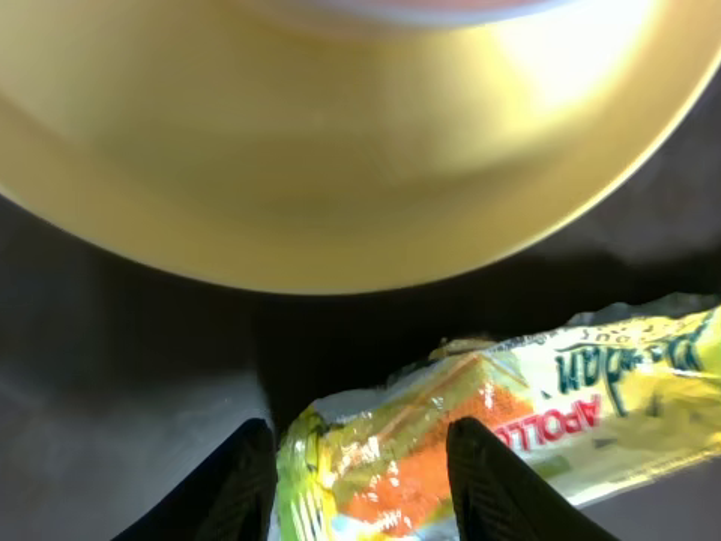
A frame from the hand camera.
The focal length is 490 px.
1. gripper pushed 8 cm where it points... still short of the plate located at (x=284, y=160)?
No.
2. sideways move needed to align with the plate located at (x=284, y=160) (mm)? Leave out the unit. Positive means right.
-15
